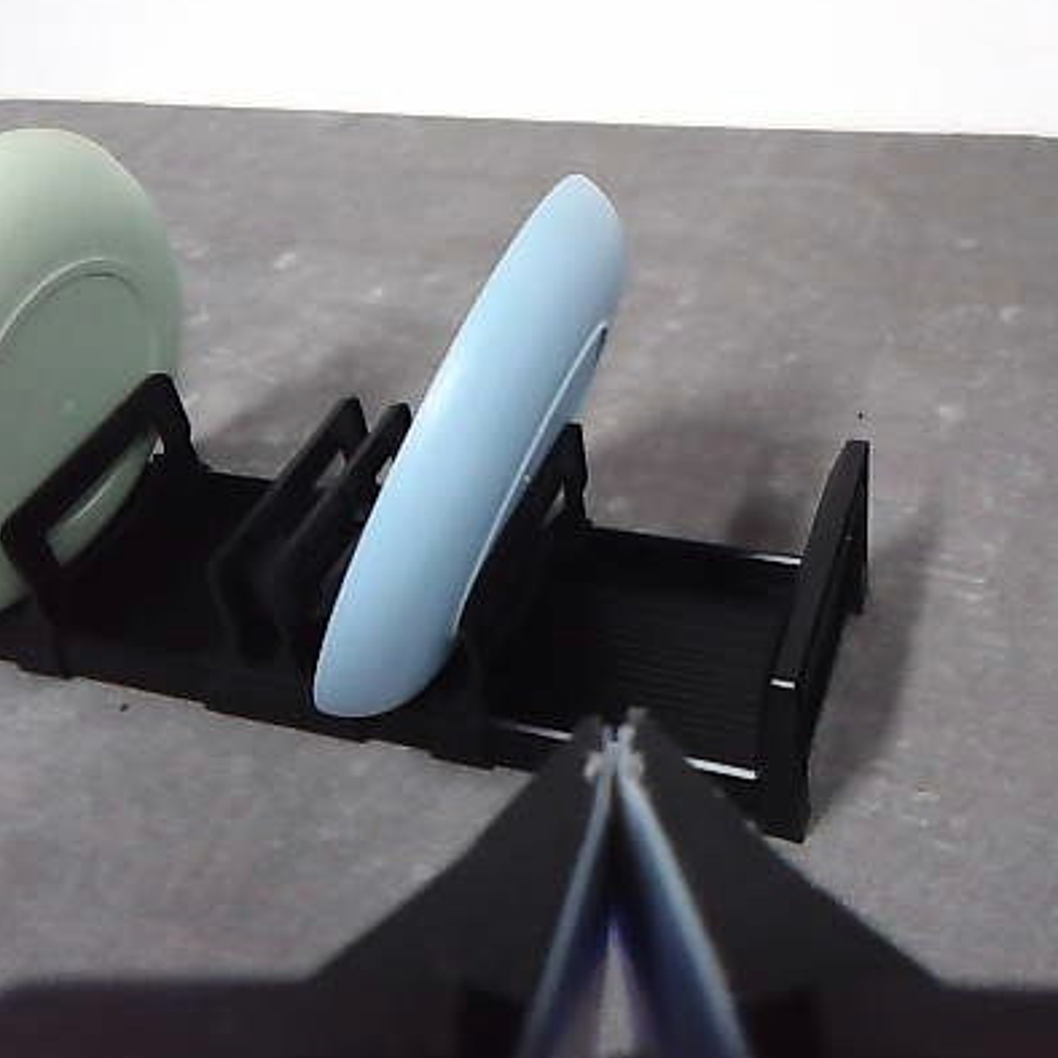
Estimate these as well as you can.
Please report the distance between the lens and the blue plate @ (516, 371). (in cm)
32.5 cm.
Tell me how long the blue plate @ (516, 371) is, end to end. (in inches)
It's about 7.0 in long.
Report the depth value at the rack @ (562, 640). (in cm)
47.4 cm, roughly.
